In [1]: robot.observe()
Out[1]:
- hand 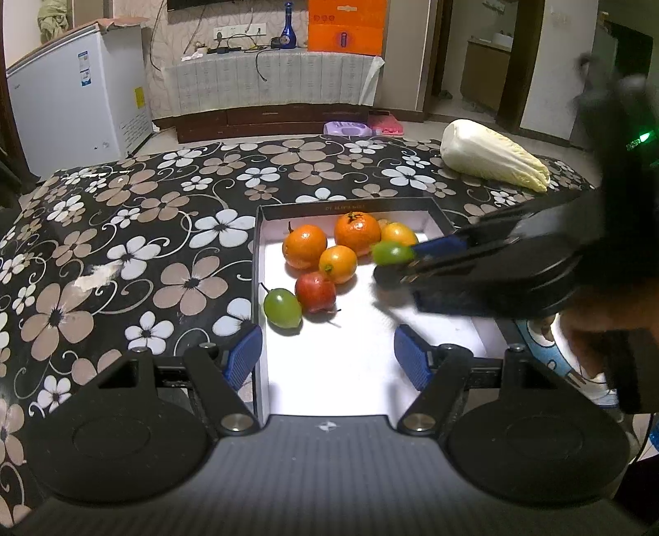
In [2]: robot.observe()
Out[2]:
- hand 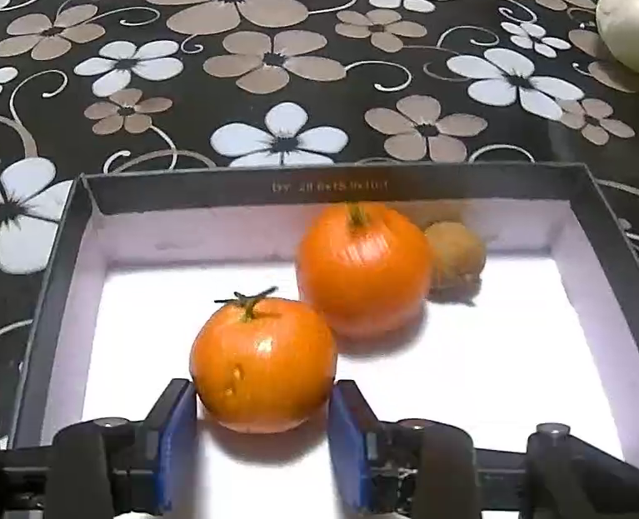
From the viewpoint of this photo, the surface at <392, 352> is 20 cm away.
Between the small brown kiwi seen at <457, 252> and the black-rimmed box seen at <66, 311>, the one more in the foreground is the black-rimmed box.
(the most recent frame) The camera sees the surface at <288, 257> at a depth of 22 cm.
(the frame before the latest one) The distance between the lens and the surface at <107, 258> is 27 cm.
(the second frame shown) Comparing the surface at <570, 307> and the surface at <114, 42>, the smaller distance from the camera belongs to the surface at <570, 307>.
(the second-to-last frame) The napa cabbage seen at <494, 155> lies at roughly 40 cm from the camera.
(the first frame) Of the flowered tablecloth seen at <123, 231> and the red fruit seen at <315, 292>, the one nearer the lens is the red fruit.
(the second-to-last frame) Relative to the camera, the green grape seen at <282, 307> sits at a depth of 22 cm.
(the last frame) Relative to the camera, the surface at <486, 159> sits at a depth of 27 cm.
